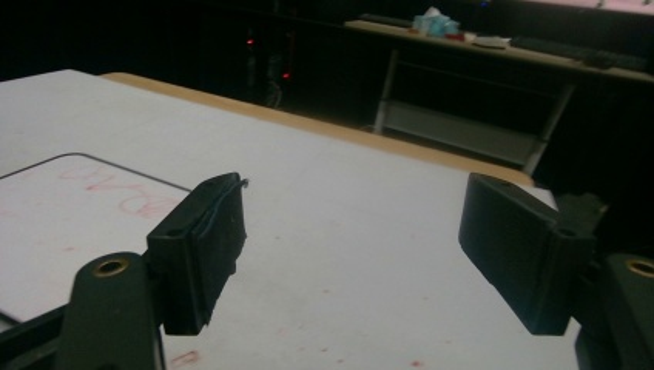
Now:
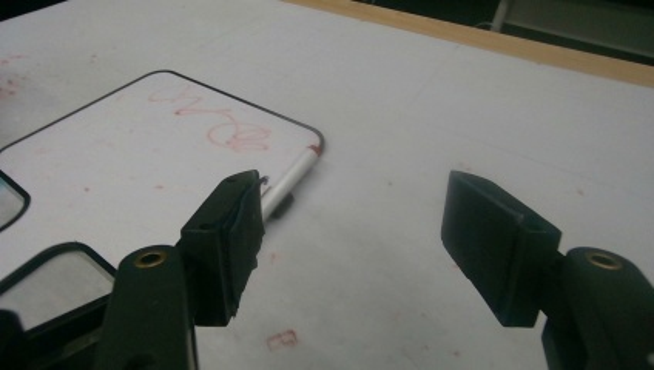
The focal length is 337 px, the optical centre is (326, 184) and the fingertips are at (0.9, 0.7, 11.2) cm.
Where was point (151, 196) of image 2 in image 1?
[60, 257]
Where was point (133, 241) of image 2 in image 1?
[41, 295]
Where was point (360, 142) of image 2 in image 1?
[255, 209]
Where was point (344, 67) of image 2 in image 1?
[244, 153]
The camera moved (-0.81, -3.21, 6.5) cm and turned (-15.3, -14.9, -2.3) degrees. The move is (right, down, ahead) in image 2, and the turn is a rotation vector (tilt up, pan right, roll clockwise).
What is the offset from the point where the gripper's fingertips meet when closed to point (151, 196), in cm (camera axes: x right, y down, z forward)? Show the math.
Same point in image 1: (60, 257)
Lens distortion: small
Without the rotation = (60, 257) rotated by (15.3, 14.9, 2.3) degrees = (183, 154)
Disparity in y = 154 - 196 = -42 px
Pixels from centre = 154 - 184 = -30 px
Depth = (focal length * move down - pixels from centre * move ahead) / disparity = (337 * (-3.21) - (-30) * 6.5) / (-42) = (-1081.77 - (-195)) / (-42) = -886.77 / (-42) = 21.1 cm
Right of the camera = (x - centre x) * depth / focal length = (151 - 326) * 21.1 / 337 = -11.0 cm
Down from the camera = (y - centre y) * depth / focal length = (196 - 184) * 21.1 / 337 = 0.8 cm
Offset = (right, down, depth) - fingertips = (-11.0, 0.8, 21.1) - (0.9, 0.7, 11.2) = (-11.9, 0.1, 9.9) cm
Between the fingers? no
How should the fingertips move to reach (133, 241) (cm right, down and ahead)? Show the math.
Same point in image 1: (41, 295)
Lens distortion: small
Without the rotation = (41, 295) rotated by (15.3, 14.9, 2.3) degrees = (173, 184)
Disparity in y = 184 - 241 = -57 px
Pixels from centre = 184 - 184 = 0 px
Depth = (focal length * move down - pixels from centre * move ahead) / disparity = (337 * (-3.21) - 0 * 6.5) / (-57) = (-1081.77 - 0) / (-57) = -1081.77 / (-57) = 19.0 cm
Right of the camera = (x - centre x) * depth / focal length = (133 - 326) * 19.0 / 337 = -10.9 cm
Down from the camera = (y - centre y) * depth / focal length = (241 - 184) * 19.0 / 337 = 3.2 cm
Offset = (right, down, depth) - fingertips = (-10.9, 3.2, 19.0) - (0.9, 0.7, 11.2) = (-11.8, 2.5, 7.8) cm
Between the fingers? no
